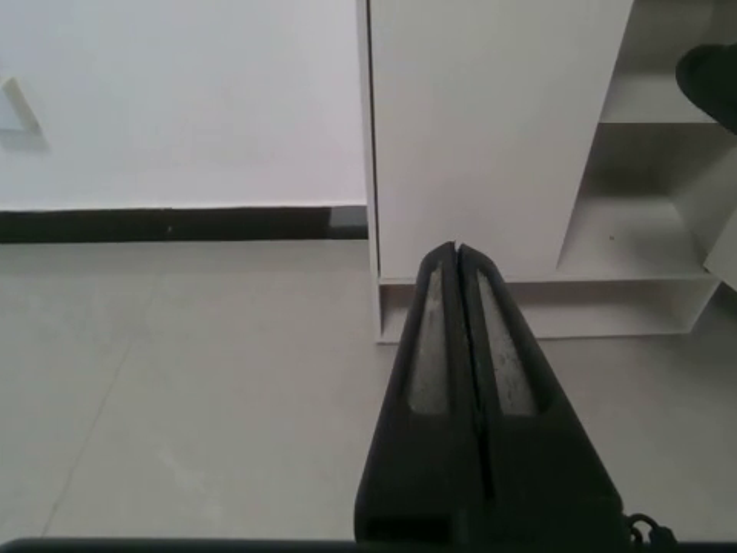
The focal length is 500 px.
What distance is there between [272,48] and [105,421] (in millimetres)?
490

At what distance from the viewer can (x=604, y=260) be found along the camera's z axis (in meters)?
0.594

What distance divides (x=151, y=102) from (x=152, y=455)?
443 mm

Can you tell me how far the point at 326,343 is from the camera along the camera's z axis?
2.210ft

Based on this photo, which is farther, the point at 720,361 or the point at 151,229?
the point at 151,229

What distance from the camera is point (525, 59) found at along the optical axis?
410 millimetres

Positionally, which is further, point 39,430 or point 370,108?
point 39,430

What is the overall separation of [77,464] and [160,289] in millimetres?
261

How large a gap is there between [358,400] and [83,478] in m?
0.304

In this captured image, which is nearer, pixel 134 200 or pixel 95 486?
pixel 95 486

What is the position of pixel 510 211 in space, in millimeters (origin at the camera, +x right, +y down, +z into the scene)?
(148, -68, 513)

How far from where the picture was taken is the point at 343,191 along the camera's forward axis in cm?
76.6

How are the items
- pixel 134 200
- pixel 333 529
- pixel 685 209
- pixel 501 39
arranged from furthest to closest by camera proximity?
pixel 134 200 → pixel 685 209 → pixel 333 529 → pixel 501 39

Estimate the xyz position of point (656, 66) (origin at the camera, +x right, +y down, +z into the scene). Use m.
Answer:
(0.348, -0.254, 0.575)

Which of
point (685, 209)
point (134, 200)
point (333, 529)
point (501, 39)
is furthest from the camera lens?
point (134, 200)

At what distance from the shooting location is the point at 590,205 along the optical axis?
0.662m

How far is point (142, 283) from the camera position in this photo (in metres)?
0.760

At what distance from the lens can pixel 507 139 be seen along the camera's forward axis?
1.503ft

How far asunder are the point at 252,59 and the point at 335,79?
0.104m

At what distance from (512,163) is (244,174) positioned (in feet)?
1.382

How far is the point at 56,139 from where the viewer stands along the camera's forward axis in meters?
0.718

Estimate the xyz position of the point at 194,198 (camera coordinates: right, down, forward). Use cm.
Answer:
(-26.0, -11.5, 77.5)

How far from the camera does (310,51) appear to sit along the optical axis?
2.082 feet
